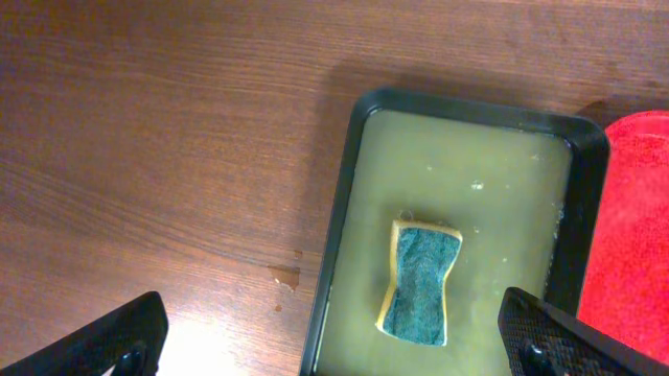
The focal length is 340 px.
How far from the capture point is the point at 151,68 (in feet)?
1.145

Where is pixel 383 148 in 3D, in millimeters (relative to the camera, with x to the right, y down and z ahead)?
(42, -35, 301)

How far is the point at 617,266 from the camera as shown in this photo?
0.881ft

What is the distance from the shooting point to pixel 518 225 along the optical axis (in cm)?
28.1

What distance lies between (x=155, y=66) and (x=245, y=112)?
0.372 feet

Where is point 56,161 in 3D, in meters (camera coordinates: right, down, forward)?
(-0.301, -0.029, 0.362)

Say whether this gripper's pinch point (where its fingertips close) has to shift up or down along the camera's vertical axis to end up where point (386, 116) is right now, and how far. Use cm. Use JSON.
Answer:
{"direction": "up", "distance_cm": 9.8}

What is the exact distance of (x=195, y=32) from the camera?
0.343 m

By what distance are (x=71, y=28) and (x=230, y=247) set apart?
0.302 m

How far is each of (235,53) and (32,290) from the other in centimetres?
33.2

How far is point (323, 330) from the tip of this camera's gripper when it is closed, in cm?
22.7

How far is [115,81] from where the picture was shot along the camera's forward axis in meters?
0.355

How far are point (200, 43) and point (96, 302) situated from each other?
286mm

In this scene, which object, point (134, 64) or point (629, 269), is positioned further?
point (134, 64)

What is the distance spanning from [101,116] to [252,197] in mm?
191

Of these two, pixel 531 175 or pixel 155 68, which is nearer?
pixel 531 175

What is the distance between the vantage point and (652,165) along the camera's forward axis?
0.267 meters

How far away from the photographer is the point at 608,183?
27.2 centimetres

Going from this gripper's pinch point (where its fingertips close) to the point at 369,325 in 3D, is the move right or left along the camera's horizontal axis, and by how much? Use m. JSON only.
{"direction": "right", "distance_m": 0.030}

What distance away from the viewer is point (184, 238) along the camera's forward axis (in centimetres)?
33.4

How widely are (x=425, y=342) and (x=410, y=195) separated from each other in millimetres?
118

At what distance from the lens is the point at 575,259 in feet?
0.820

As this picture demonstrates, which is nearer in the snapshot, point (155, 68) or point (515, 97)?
point (515, 97)

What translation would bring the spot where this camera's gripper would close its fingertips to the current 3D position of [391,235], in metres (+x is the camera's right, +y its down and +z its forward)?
(0.049, 0.007, 0.202)

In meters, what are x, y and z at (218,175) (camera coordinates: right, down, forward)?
(-0.114, -0.012, 0.331)
